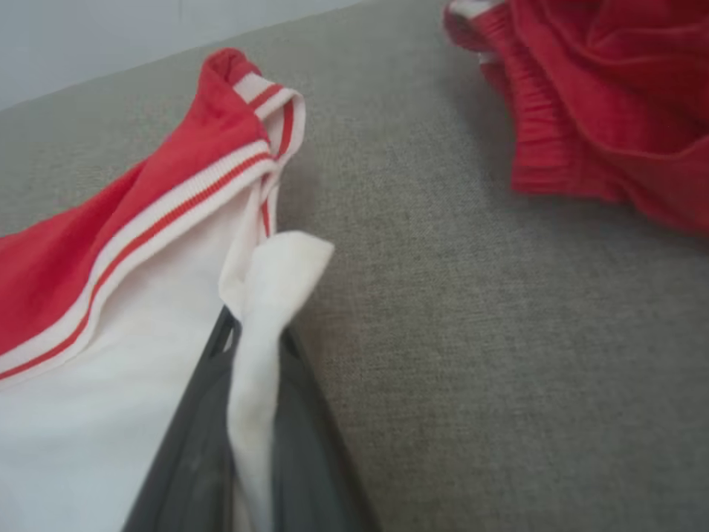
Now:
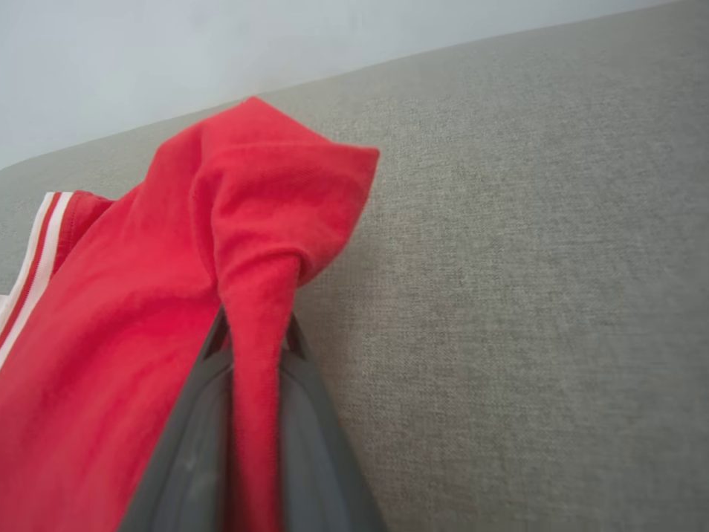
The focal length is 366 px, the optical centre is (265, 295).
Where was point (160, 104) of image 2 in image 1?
out of view
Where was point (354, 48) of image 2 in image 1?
[178, 27]
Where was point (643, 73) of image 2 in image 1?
[357, 50]
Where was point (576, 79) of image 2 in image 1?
[306, 59]
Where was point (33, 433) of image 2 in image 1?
out of view
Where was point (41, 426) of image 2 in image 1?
out of view
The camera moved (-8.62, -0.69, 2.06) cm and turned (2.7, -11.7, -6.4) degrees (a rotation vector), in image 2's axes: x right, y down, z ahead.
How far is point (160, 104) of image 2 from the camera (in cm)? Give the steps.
In image 1: out of view, so can't triangulate
Depth by eye ~ 55.5 cm
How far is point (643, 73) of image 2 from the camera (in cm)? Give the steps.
In image 1: (357, 50)
Lens distortion: too large to triangulate
Depth by eye ~ 17.7 cm
